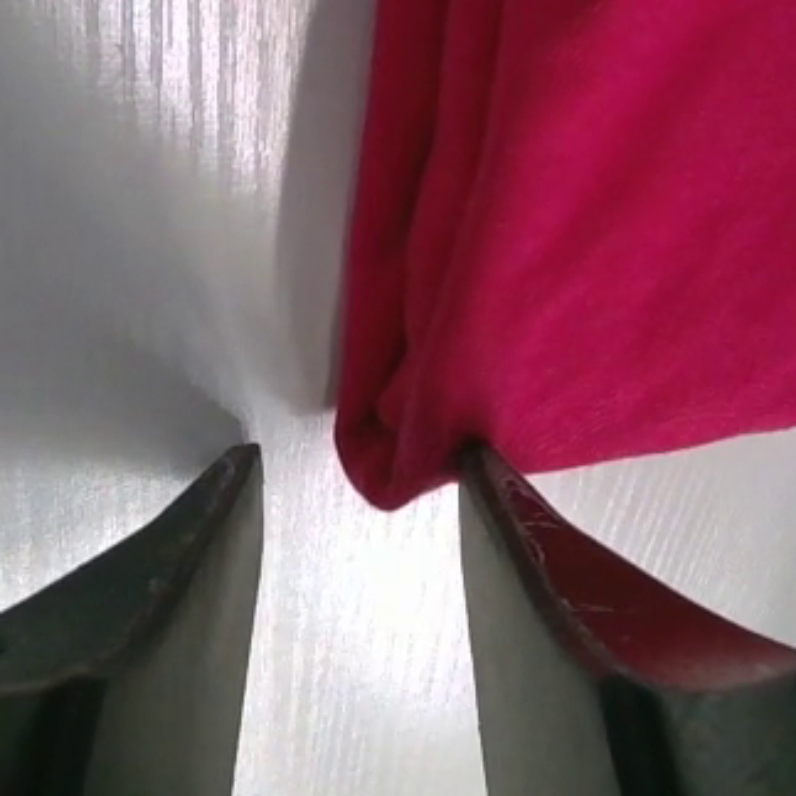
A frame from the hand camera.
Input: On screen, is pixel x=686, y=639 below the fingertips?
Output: Yes
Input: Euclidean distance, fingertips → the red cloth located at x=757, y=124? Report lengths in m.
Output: Roughly 0.084 m
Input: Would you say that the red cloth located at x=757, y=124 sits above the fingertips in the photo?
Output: Yes
